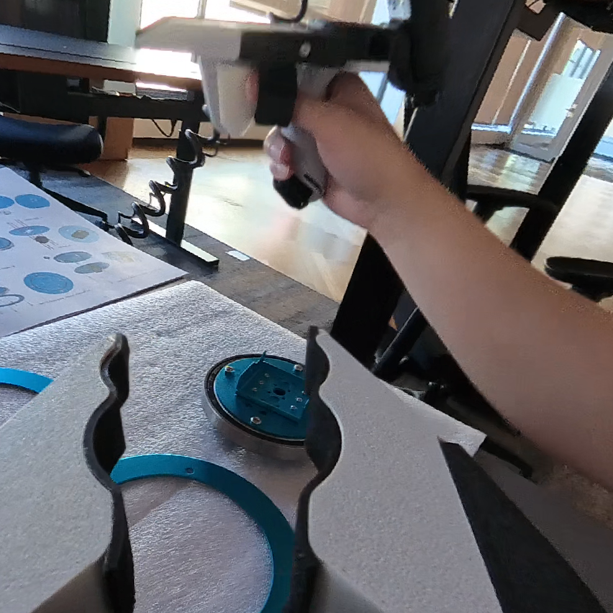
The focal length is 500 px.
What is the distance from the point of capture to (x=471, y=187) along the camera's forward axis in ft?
4.705

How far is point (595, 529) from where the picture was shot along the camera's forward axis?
316mm

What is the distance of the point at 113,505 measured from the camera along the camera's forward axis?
72mm

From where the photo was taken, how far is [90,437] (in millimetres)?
86

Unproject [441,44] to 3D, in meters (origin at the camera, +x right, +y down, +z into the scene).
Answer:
(0.075, -0.152, 0.350)

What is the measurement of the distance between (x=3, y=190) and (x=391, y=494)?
1.921ft

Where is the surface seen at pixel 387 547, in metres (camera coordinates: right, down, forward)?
(0.011, 0.036, 0.071)

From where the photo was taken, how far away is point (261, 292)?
2237 mm

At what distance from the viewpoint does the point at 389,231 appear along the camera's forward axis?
0.364m

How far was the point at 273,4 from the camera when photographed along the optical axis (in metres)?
4.957

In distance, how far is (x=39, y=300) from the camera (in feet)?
1.192

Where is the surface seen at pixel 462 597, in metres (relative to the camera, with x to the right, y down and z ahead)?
(0.020, 0.039, 0.066)

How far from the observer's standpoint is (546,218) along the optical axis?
158.6 centimetres
